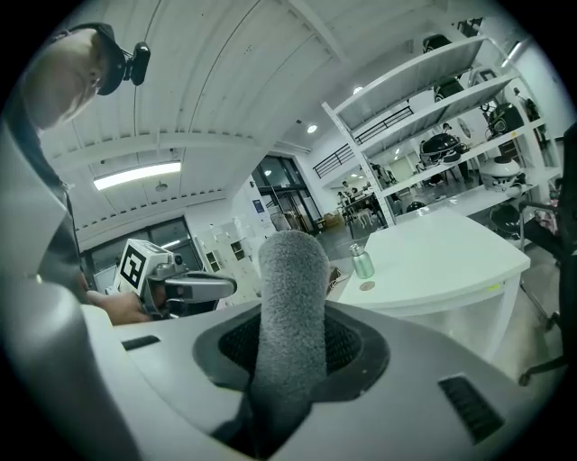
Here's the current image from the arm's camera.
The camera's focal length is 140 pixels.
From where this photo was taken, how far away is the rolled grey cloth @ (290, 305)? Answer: 0.06 m.
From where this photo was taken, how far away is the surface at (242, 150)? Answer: 2.42 m.
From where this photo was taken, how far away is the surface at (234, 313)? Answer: 0.07 m.
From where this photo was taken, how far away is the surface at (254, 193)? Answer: 4.31 m.
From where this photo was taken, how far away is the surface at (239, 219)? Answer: 3.27 m.
